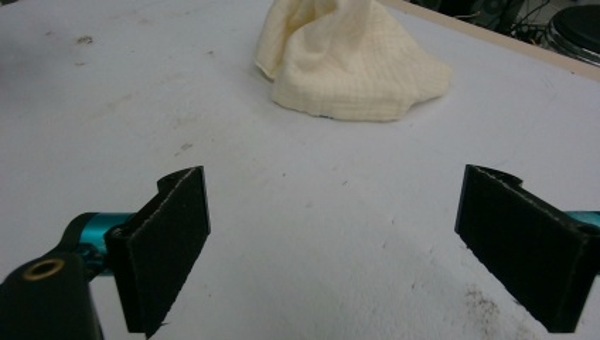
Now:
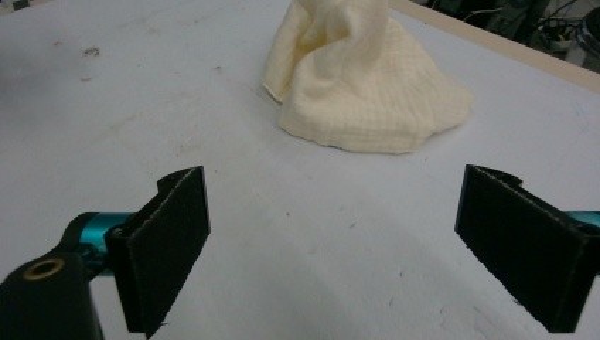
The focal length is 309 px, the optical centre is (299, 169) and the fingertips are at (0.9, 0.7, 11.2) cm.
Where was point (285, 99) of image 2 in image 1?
[276, 76]
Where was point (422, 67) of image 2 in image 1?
[404, 45]
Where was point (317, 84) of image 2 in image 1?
[307, 56]
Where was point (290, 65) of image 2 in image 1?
[281, 44]
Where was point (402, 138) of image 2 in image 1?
[388, 105]
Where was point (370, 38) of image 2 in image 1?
[355, 14]
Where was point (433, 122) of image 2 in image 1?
[417, 90]
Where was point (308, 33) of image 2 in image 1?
[297, 13]
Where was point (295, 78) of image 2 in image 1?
[286, 52]
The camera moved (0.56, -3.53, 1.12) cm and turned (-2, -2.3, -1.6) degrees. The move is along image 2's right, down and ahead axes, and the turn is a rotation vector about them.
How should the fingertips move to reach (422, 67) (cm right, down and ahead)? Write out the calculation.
In image 1: (404, 45)
Lens distortion: small
Without the rotation = (404, 45) rotated by (2, 2.3, 1.6) degrees = (423, 34)
Disparity in y = 34 − 67 = -33 px
Pixels from centre = 34 − 169 = -135 px
Depth = (focal length × move down − pixels from centre × move ahead) ÷ disparity = (309 × (-3.53) − (-135) × 1.12) ÷ (-33) = (-1090.77 − (-151.2)) ÷ (-33) = -939.57 ÷ (-33) = 28.5 cm
Right of the camera = (x − centre x) × depth ÷ focal length = (422 − 299) × 28.5 ÷ 309 = 11.3 cm
Down from the camera = (y − centre y) × depth ÷ focal length = (67 − 169) × 28.5 ÷ 309 = -9.4 cm
From the fingertips = (right, down, depth) − fingertips = (11.3, -9.4, 28.5) − (0.9, 0.7, 11.2) = (10.4, -10.1, 17.3) cm
Is that point where the fingertips would close? no
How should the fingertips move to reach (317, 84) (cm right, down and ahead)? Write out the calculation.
In image 1: (307, 56)
Lens distortion: small
Without the rotation = (307, 56) rotated by (2, 2.3, 1.6) degrees = (323, 44)
Disparity in y = 44 − 84 = -40 px
Pixels from centre = 44 − 169 = -125 px
Depth = (focal length × move down − pixels from centre × move ahead) ÷ disparity = (309 × (-3.53) − (-125) × 1.12) ÷ (-40) = (-1090.77 − (-140)) ÷ (-40) = -950.77 ÷ (-40) = 23.8 cm
Right of the camera = (x − centre x) × depth ÷ focal length = (317 − 299) × 23.8 ÷ 309 = 1.4 cm
Down from the camera = (y − centre y) × depth ÷ focal length = (84 − 169) × 23.8 ÷ 309 = -6.5 cm
From the fingertips = (right, down, depth) − fingertips = (1.4, -6.5, 23.8) − (0.9, 0.7, 11.2) = (0.5, -7.2, 12.6) cm
Is that point where the fingertips would close? no
